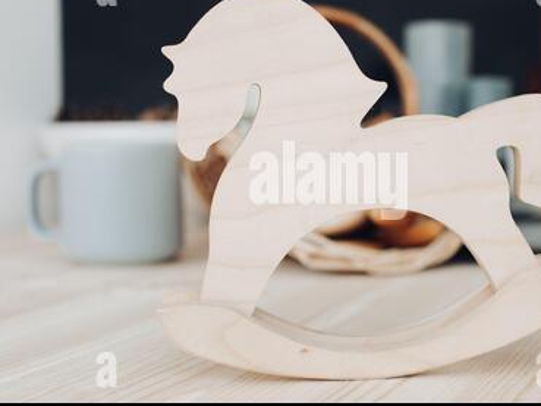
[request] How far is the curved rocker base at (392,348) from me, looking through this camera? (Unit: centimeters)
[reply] 62.4
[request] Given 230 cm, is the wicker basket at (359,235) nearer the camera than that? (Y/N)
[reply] Y.
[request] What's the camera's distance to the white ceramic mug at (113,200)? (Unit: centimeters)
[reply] 99.8
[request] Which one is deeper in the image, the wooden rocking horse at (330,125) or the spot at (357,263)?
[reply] spot at (357,263)
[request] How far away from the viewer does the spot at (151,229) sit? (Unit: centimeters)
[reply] 101.6
